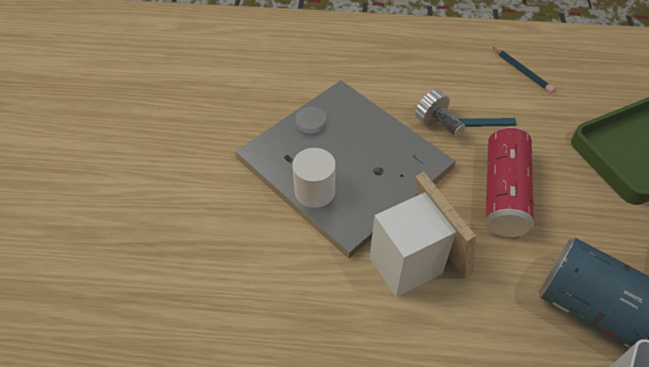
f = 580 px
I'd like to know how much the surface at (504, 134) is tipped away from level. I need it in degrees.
about 27 deg
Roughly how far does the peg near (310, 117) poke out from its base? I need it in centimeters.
about 0.9 cm
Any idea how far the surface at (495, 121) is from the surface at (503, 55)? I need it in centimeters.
about 13.7 cm
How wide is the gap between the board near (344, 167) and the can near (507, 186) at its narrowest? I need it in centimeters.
about 3.8 cm
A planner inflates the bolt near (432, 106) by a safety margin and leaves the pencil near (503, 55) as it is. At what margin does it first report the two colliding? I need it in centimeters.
about 14.7 cm
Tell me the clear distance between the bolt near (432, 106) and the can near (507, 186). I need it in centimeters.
about 3.4 cm
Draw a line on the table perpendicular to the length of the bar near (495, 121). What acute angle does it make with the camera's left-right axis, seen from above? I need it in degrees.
about 90 deg
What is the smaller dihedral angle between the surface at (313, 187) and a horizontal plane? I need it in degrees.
about 90 deg
